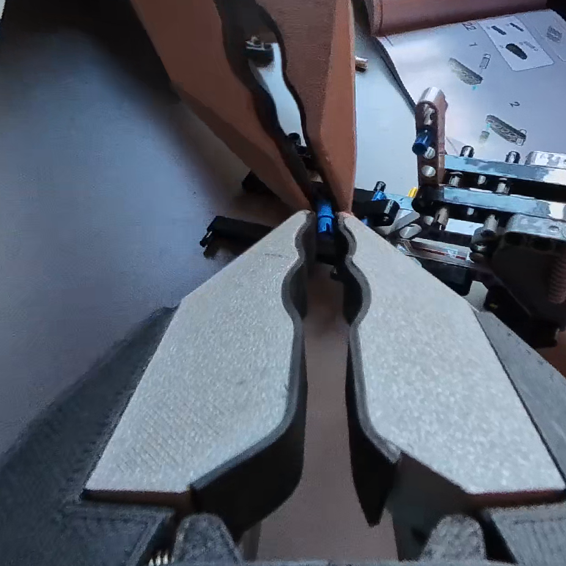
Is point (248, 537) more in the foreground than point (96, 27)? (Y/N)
Y.
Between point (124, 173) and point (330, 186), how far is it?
147 millimetres.
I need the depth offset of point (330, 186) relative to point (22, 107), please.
-145 millimetres.
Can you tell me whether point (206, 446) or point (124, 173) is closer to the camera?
Point (206, 446).
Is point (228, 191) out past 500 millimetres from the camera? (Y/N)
N.
